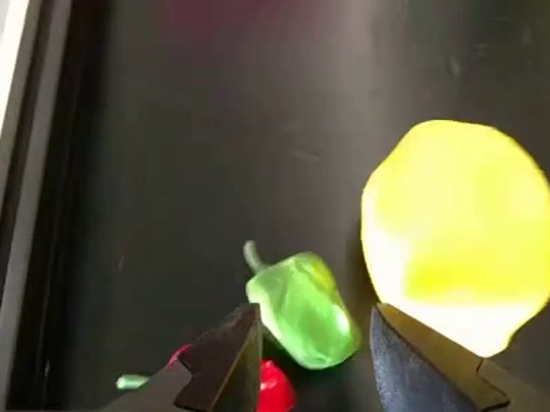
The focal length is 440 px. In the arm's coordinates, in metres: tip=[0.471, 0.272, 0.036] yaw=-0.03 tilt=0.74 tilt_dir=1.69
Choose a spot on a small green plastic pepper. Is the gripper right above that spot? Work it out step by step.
Small green plastic pepper: at (303, 310)
Where the gripper would land: (325, 340)
Error right in the picture ≈ -0.006 m
Error up in the picture ≈ 0.008 m
Picture right, in the arm's axes = (cos(yaw), sin(yaw)) = (cos(-0.03), sin(-0.03)) = (1.000, -0.030)
Picture up, in the arm's axes = (-sin(yaw), cos(yaw)) = (0.030, 1.000)
Move = error right · picture right + error up · picture up = -0.006 · (1.000, -0.030) + 0.008 · (0.030, 1.000) = (-0.006, 0.008) m
Goal = tip + move = (0.471, 0.272) + (-0.006, 0.008) = (0.465, 0.280) m
Distance to move = √((-0.006)² + 0.008²) = 0.010 m
Lined up (within 0.02 m)? 0.010 < 0.02, so yes
